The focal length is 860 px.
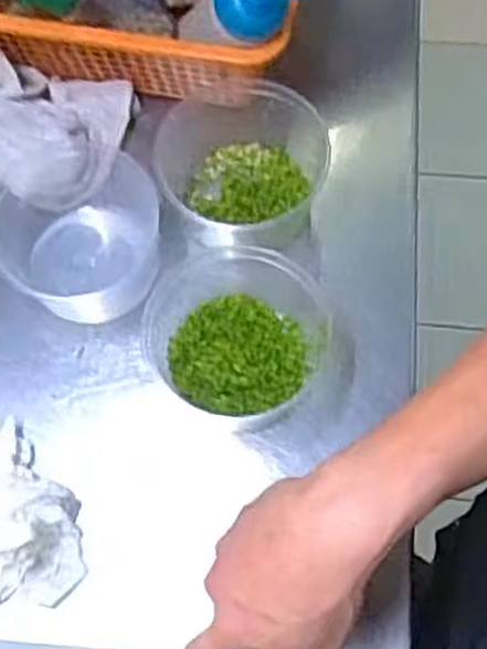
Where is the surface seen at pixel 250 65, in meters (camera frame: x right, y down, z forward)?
(0.004, -0.171, 0.577)

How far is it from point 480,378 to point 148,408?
24.3cm

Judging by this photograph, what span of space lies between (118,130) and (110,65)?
0.157 ft

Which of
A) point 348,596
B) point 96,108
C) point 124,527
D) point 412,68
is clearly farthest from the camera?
point 412,68

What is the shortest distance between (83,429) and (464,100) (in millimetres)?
1133

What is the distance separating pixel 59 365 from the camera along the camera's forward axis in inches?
23.18

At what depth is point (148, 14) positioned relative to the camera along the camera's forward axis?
0.600 metres

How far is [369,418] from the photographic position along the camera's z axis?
571 millimetres

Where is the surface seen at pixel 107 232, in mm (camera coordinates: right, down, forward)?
(-98, -66, 624)

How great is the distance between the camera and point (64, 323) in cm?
59.9

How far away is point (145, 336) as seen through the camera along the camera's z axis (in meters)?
0.585

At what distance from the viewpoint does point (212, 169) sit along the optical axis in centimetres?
63.2

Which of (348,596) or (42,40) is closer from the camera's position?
(348,596)

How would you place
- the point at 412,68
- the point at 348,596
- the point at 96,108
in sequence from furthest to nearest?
the point at 412,68
the point at 96,108
the point at 348,596

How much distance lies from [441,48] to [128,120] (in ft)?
3.235

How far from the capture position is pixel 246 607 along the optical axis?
0.412 meters

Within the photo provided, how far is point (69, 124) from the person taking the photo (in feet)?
2.073

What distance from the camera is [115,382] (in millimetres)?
585

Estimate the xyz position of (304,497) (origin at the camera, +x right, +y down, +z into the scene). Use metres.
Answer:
(0.029, 0.084, 0.413)

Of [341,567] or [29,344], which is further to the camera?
[29,344]

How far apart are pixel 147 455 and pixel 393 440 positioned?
21.4cm

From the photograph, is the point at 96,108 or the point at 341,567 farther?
the point at 96,108

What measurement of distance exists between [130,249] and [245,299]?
3.95 inches
